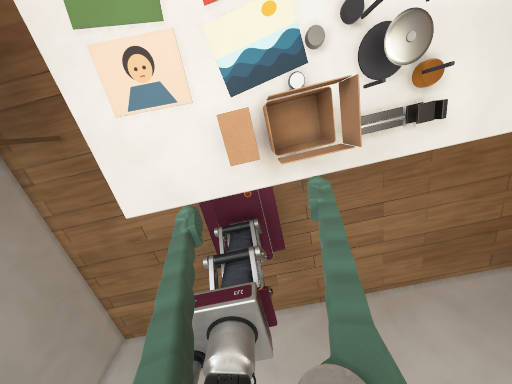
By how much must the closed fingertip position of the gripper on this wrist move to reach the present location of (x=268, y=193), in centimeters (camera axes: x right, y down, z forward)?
(8.8, 0.1, 114.4)

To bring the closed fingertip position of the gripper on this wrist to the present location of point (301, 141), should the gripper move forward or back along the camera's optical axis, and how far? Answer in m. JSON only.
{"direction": "forward", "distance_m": 0.492}

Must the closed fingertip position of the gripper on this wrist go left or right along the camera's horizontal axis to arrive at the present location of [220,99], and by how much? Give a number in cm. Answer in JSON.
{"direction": "left", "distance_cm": 11.2}

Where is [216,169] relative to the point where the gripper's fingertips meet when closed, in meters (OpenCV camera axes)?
(-0.141, -0.091, 0.520)

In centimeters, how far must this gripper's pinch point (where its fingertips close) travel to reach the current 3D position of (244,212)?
112.1

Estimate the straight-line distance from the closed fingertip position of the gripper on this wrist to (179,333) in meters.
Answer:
0.12

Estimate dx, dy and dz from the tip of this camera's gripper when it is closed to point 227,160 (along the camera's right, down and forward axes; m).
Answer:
(-0.099, -0.122, 0.510)

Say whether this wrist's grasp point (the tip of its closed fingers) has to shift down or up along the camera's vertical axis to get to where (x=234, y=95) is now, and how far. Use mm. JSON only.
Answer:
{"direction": "up", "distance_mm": 318}

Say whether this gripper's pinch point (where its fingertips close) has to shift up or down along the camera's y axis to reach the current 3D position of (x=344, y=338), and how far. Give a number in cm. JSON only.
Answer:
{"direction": "down", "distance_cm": 2.9}

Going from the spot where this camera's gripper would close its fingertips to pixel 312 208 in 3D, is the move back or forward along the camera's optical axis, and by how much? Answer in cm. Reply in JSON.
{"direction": "back", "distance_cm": 4.0}

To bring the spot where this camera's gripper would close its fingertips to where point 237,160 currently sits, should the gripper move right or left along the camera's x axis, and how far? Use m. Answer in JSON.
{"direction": "left", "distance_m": 0.052}

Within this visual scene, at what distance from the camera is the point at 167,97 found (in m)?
0.61

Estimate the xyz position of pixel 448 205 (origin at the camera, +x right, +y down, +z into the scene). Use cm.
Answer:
(161.2, 11.3, 160.4)

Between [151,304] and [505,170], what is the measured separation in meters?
3.28

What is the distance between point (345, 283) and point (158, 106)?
71.8 centimetres

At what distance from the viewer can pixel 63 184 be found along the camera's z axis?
1463 mm

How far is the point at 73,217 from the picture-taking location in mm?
1557

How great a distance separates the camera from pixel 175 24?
1.801 feet

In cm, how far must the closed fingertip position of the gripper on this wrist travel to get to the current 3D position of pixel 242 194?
107.4

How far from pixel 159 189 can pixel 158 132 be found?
205 mm
